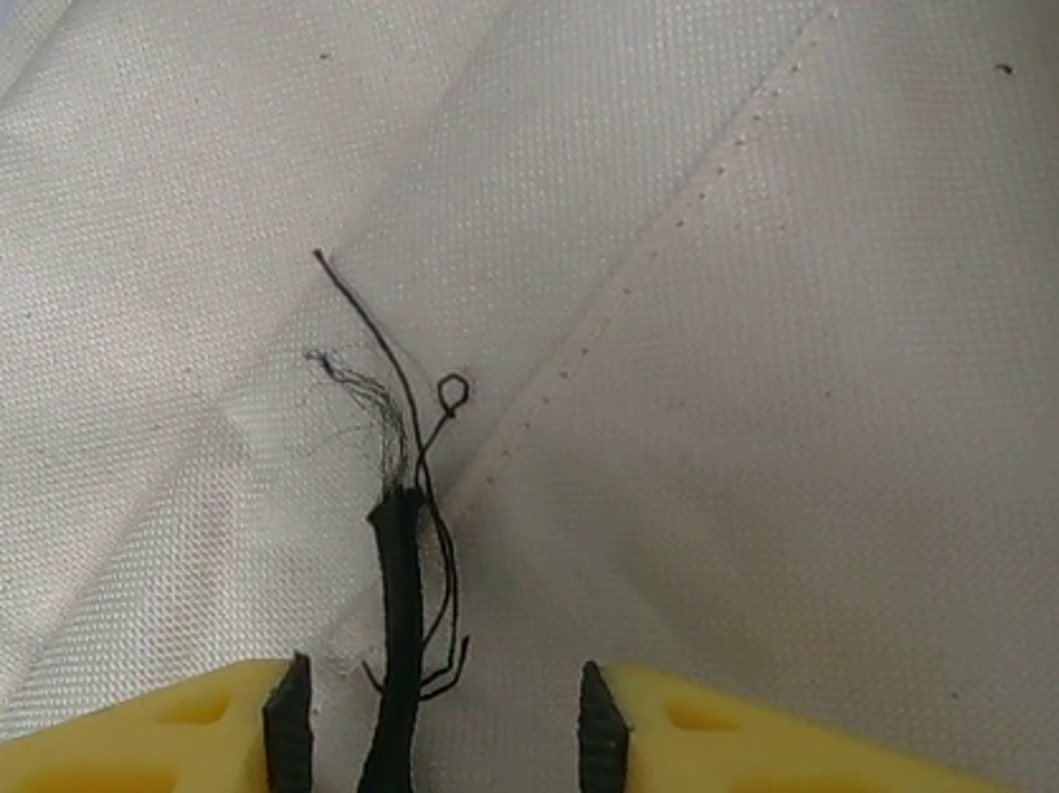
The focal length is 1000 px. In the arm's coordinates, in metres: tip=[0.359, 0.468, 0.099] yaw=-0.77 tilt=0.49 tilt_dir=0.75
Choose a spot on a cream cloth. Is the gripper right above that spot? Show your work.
Cream cloth: pixel (794, 252)
Spot straight below the gripper: (441, 643)
Offset right in the picture ≈ 0.041 m
Offset up in the picture ≈ 0.045 m
Picture right, in the arm's axes = (cos(yaw), sin(yaw)) = (cos(-0.77), sin(-0.77)) = (0.718, -0.696)
Picture up, in the arm's axes = (-sin(yaw), cos(yaw)) = (0.696, 0.718)
Move = offset right × picture right + offset up × picture up = 0.041 × (0.718, -0.696) + 0.045 × (0.696, 0.718) = (0.061, 0.004) m
Goal = tip + move = (0.359, 0.468) + (0.061, 0.004) = (0.420, 0.472) m
Length of the move = √(0.061² + 0.004²) = 0.061 m
Lined up (within 0.02 m)? 0.061 ≥ 0.02, so no
